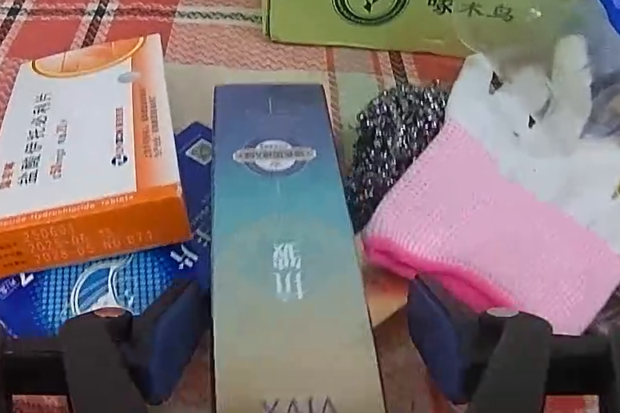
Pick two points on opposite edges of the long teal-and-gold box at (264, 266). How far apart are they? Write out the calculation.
True size ≈ 3.5 cm
Endpoints: (211, 268), (359, 264)
Size in pixels = √((359 − 211)² + (268 − 264)²) = 148 px
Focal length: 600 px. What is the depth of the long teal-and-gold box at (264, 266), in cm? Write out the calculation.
Distance from the camera = focal length × true size / size in pixels = 600 × 3.5 / 148 = 14.2 cm
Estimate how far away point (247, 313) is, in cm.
12.8
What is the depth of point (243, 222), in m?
0.15
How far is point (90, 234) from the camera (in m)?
0.17
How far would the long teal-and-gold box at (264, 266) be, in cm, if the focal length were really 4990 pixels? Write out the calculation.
Distance from the camera = focal length × true size / size in pixels = 4990 × 3.5 / 148 = 118.0 cm
